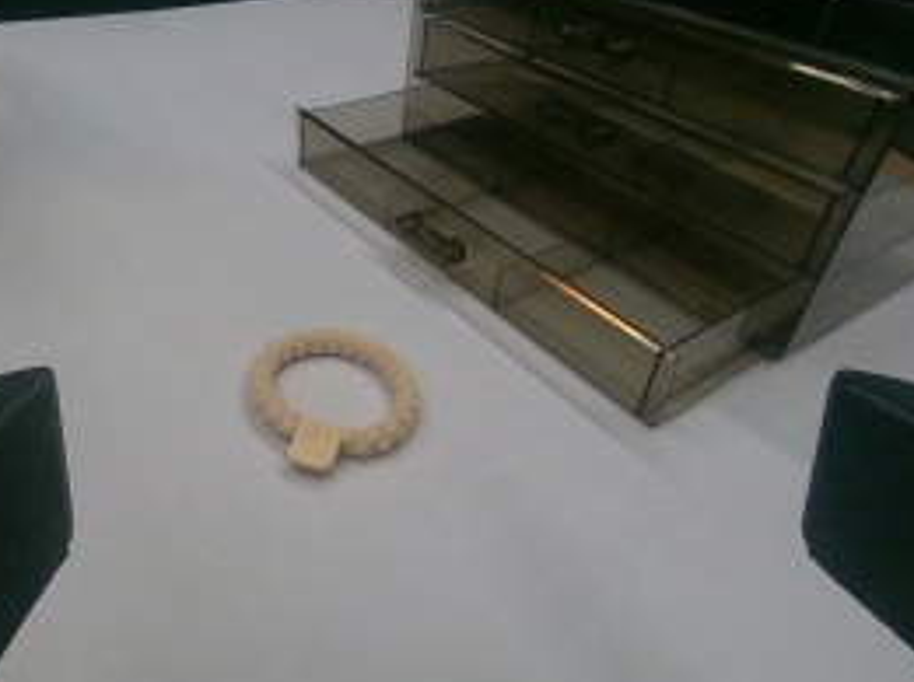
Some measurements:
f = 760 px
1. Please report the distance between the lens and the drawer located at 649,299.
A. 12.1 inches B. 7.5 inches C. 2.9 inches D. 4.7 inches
A. 12.1 inches
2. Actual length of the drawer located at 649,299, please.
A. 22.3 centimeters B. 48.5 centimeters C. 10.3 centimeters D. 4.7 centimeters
A. 22.3 centimeters
